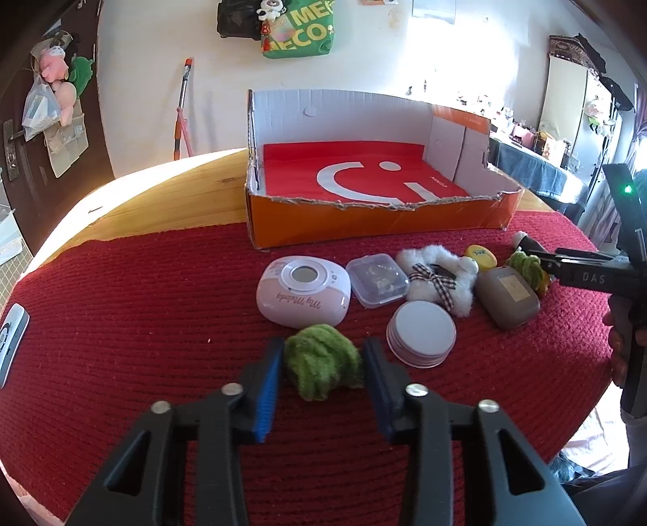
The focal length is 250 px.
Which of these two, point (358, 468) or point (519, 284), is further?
point (519, 284)

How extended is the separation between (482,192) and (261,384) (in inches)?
12.08

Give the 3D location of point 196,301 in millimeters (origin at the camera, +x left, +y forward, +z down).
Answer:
(85, 151, 15)

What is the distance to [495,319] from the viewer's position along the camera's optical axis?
0.432 feet

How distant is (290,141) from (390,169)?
14.5 cm

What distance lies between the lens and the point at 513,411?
0.098 metres

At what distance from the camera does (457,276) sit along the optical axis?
0.467ft

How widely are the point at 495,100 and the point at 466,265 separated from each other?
4.452 ft

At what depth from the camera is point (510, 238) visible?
21.2 centimetres

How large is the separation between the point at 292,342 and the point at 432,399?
0.066 meters

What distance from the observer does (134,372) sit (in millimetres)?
108

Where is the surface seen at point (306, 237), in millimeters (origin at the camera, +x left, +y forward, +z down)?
(13, 183, -31)

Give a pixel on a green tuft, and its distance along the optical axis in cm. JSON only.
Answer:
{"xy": [321, 366], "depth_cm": 10.2}

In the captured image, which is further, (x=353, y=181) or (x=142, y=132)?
(x=142, y=132)

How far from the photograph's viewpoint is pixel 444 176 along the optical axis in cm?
30.1

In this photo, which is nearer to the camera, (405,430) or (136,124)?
(405,430)

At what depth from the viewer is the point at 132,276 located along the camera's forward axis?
0.165 m

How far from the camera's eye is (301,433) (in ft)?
0.322
